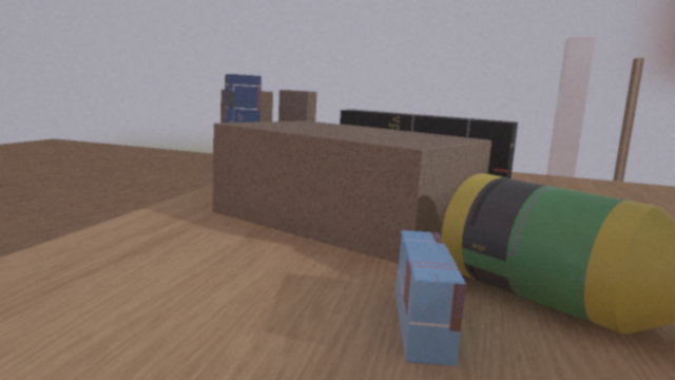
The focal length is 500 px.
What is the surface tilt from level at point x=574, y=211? 37 degrees
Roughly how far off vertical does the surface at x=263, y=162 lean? 0 degrees
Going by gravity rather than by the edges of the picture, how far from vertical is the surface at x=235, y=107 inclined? 0 degrees
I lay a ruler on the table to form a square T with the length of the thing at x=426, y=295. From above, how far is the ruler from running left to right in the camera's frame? 2 degrees
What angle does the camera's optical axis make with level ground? 11 degrees
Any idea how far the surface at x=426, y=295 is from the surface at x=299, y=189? 7.9 inches
